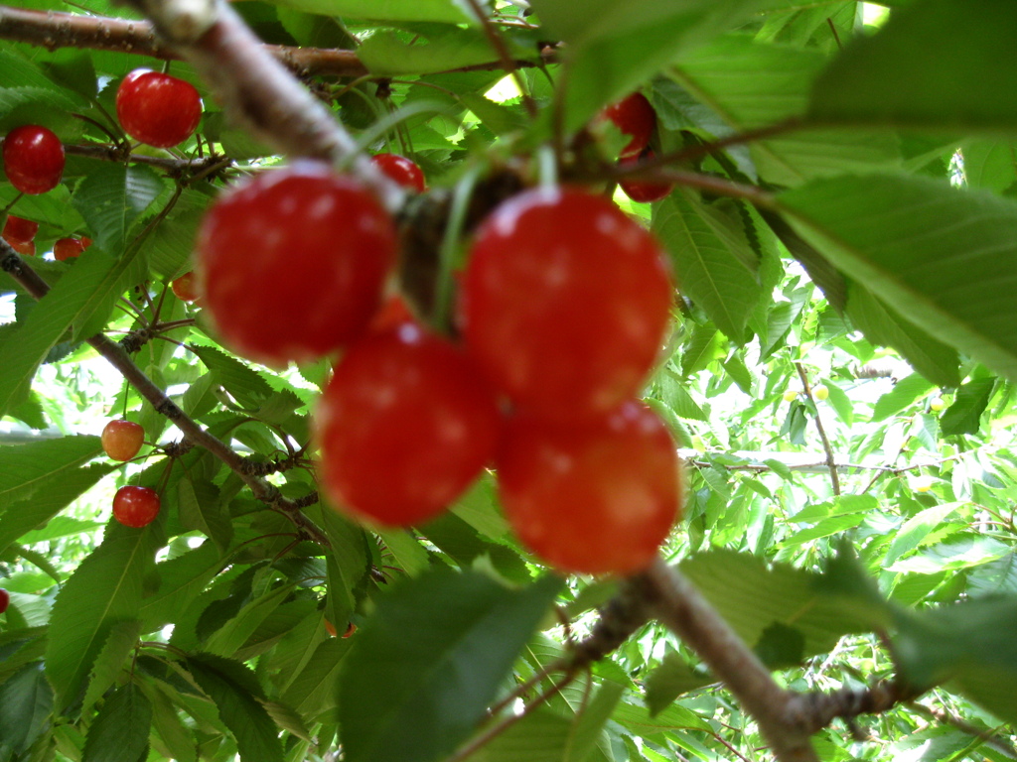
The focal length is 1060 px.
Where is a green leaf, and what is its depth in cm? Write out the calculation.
Position in the image: (774, 100)
Endpoints: (694, 52), (894, 166)
Size in pixels = √((894 - 694)² + (166 - 52)²) = 230 px
Real size ≈ 4.2 cm
Depth = focal length × real size / size in pixels = 1060 × 4.2 / 230 = 19.4 cm
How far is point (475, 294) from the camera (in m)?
0.12
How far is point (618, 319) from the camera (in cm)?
11.7
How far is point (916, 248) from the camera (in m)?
0.15
